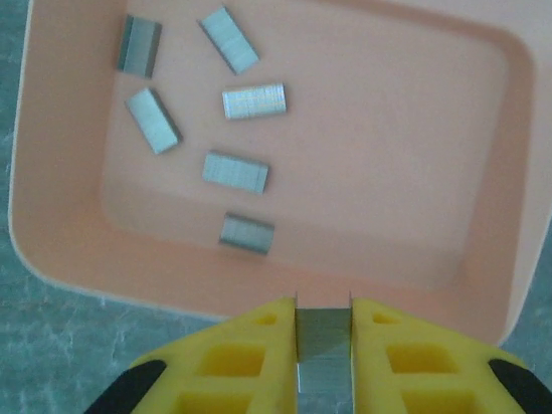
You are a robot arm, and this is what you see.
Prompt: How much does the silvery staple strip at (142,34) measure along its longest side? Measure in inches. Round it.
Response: 1 in

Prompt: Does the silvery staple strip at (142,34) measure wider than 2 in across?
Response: no

